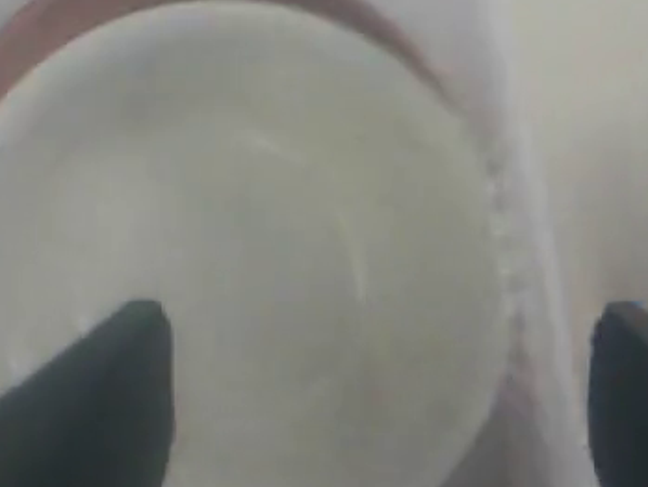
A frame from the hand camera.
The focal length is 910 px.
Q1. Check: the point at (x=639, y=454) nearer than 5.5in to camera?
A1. yes

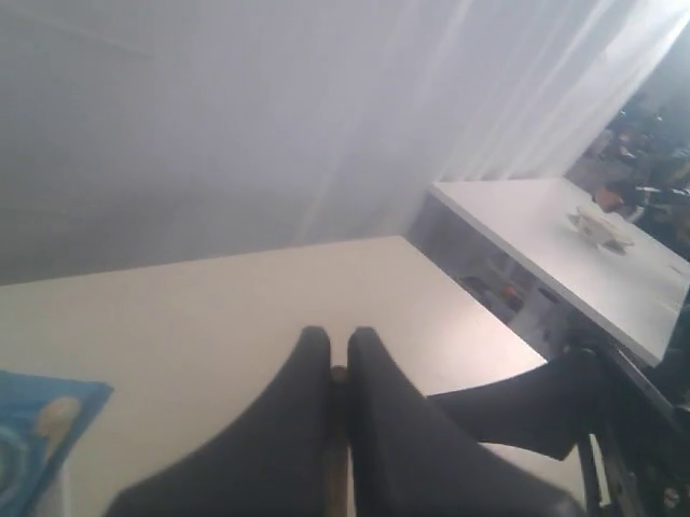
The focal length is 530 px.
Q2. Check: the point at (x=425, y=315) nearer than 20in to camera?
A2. no

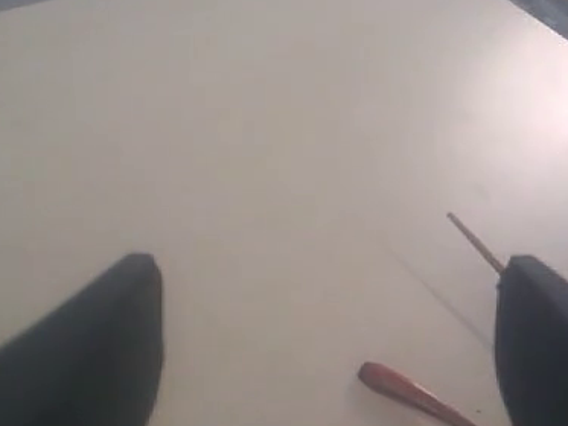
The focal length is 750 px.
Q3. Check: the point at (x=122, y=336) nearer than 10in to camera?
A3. yes

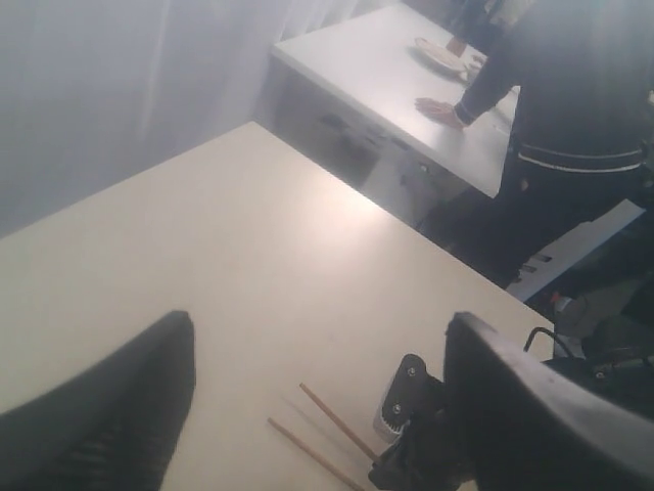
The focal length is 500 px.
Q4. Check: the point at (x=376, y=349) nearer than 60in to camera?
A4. yes

